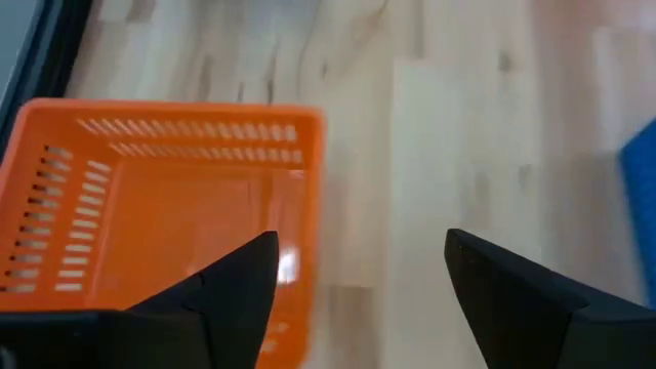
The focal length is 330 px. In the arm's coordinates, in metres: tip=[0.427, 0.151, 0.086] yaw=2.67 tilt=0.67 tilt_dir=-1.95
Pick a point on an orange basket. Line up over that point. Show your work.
Orange basket: at (147, 185)
Going straight down, the gripper lands at: (360, 267)
Offset right in the image ~ -0.134 m
Offset up in the image ~ 0.052 m
Image right, in the arm's axes = (cos(yaw), sin(yaw)) = (cos(2.67), sin(2.67)) = (-0.891, 0.454)
Image up, in the arm's axes = (-sin(yaw), cos(yaw)) = (-0.454, -0.891)
Move = offset right * image right + offset up * image up = -0.134 * (-0.891, 0.454) + 0.052 * (-0.454, -0.891) = (0.096, -0.107) m
Target = tip + move = (0.427, 0.151) + (0.096, -0.107) = (0.523, 0.044) m
Distance to move = sqrt(0.096**2 + (-0.107)**2) = 0.144 m
Lined up to begin with (within 0.02 m)? 0.144 >= 0.02, so no
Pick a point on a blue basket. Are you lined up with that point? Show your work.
Blue basket: at (639, 152)
Going straight down, the gripper lands at: (360, 267)
Offset right in the image ~ 0.157 m
Offset up in the image ~ 0.060 m
Image right, in the arm's axes = (cos(yaw), sin(yaw)) = (cos(2.67), sin(2.67)) = (-0.891, 0.454)
Image up, in the arm's axes = (-sin(yaw), cos(yaw)) = (-0.454, -0.891)
Move = offset right * image right + offset up * image up = 0.157 * (-0.891, 0.454) + 0.060 * (-0.454, -0.891) = (-0.167, 0.018) m
Target = tip + move = (0.427, 0.151) + (-0.167, 0.018) = (0.260, 0.169) m
Distance to move = sqrt((-0.167)**2 + 0.018**2) = 0.168 m
Lined up (within 0.02 m)? 0.168 >= 0.02, so no
